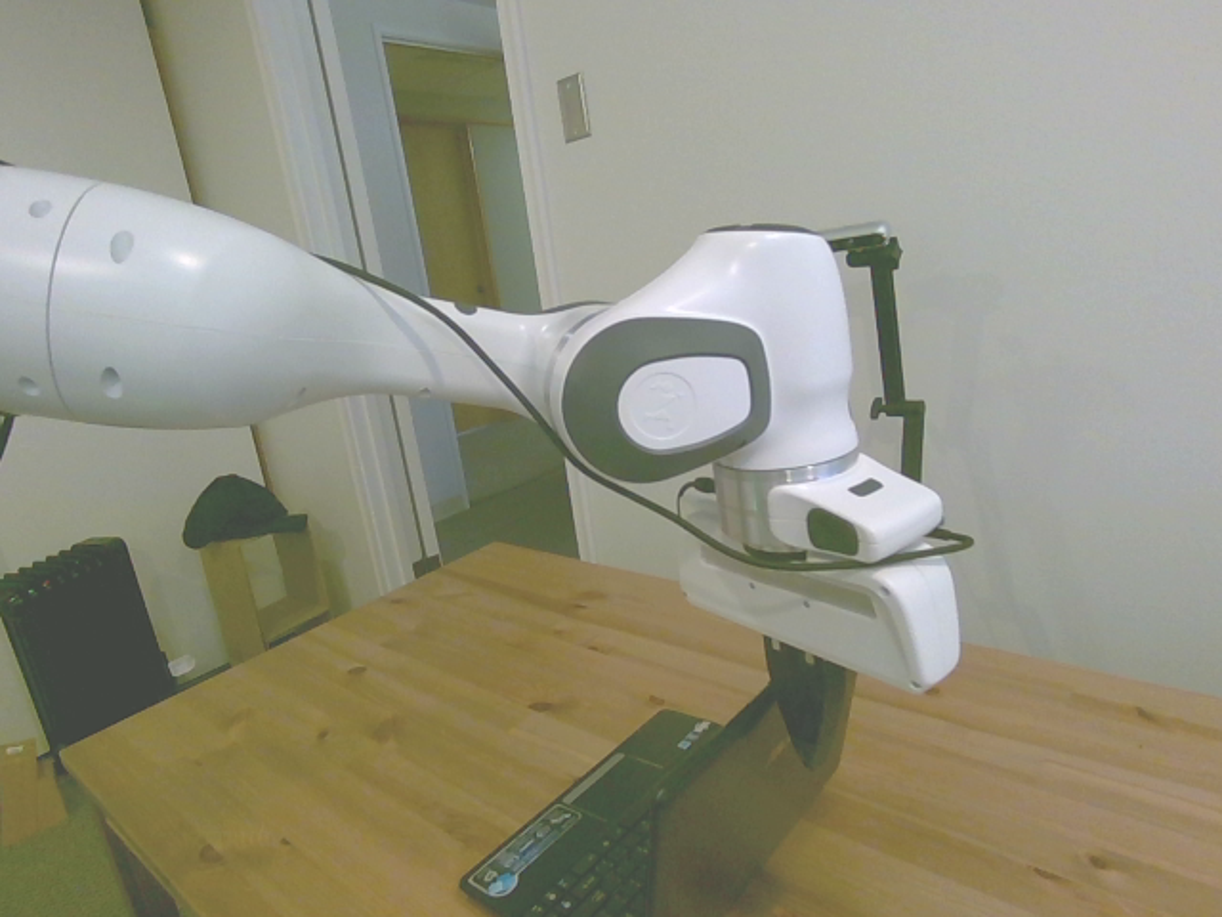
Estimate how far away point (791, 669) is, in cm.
47.9
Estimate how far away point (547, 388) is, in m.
0.403
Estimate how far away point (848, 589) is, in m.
0.416
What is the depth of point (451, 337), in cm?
45.4
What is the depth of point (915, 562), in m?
0.387
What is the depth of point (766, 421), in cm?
39.5
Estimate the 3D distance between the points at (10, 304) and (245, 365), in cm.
8.5
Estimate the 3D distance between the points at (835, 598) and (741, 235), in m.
0.208
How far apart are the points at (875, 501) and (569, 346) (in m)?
0.180
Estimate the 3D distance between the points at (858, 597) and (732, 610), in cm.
10.8
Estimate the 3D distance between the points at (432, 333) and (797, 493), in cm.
23.3
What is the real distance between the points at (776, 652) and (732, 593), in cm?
4.7
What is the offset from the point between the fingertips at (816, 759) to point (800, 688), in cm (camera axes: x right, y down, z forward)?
-1.6, -5.4, -2.2
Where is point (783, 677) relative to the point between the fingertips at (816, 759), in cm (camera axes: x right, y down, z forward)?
-2.4, -5.8, -1.2
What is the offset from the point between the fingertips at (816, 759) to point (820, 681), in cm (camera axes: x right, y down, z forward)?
-0.8, -6.4, -3.9
